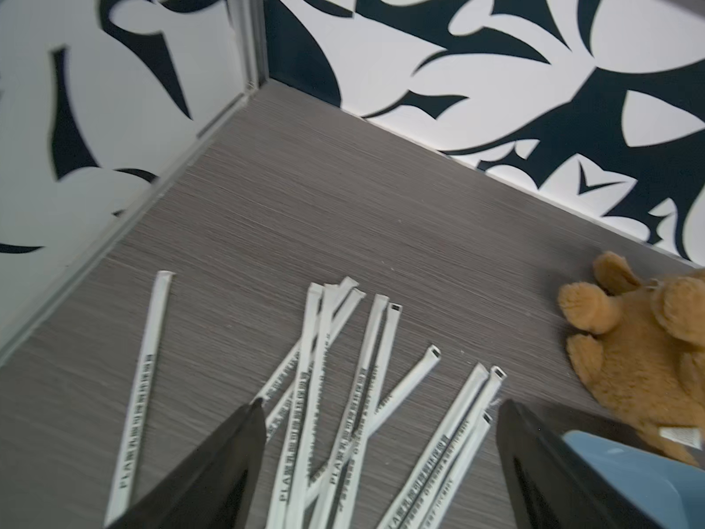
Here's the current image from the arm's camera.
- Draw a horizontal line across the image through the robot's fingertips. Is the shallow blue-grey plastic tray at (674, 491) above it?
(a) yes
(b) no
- b
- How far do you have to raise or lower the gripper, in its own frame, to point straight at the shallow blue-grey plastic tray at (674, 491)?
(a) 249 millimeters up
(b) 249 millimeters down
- b
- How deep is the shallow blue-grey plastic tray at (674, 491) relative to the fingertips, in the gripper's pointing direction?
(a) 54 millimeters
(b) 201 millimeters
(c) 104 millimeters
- c
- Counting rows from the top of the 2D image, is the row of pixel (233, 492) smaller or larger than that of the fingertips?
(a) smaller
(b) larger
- b
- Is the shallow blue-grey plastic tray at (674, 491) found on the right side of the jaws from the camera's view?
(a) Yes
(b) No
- a
